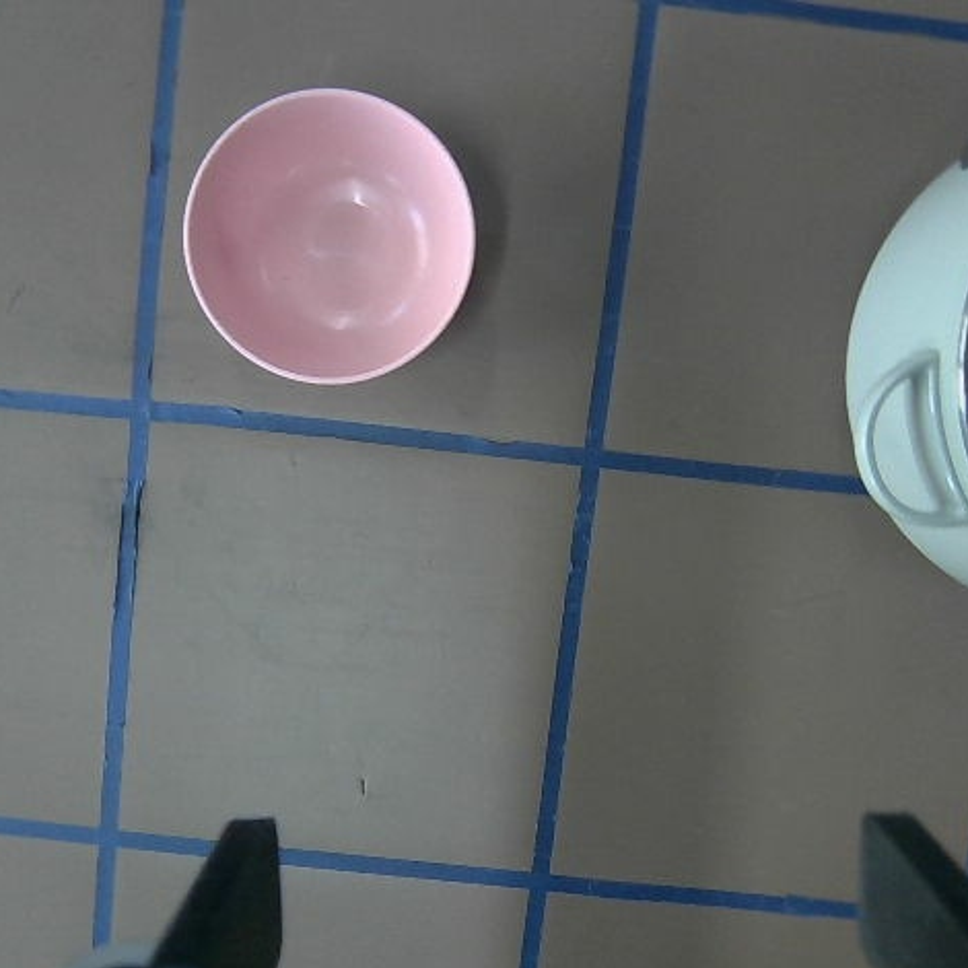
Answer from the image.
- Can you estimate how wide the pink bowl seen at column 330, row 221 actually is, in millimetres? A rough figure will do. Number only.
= 143
